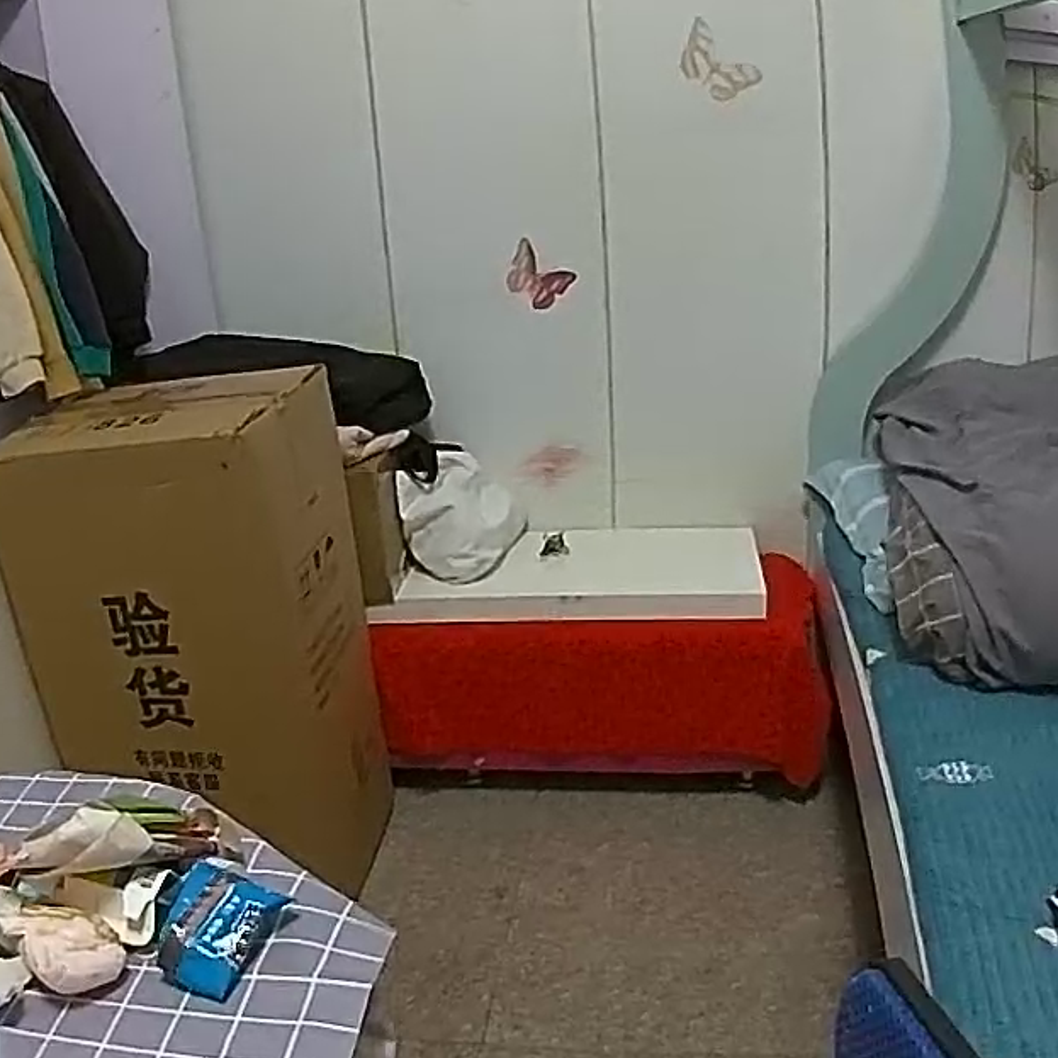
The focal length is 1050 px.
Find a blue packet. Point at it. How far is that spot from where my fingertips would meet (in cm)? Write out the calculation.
Where the fingertips would meet: at (423, 969), depth ~ 12.9 cm
Blue packet: at (216, 924), depth ~ 60.8 cm
Forward = object depth - fingertip depth = 60.8 - 12.9 = 47.9 cm
Right of the fingertips ~ -12.0 cm
Down from the fingertips ~ 10.9 cm
Total distance = sqrt(forward**2 + right**2 + down**2) = sqrt(47.9**2 + (-12.0)**2 + 10.9**2) = 50.6 cm
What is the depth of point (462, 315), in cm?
184.3
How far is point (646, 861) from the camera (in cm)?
172.1
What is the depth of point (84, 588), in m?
1.441
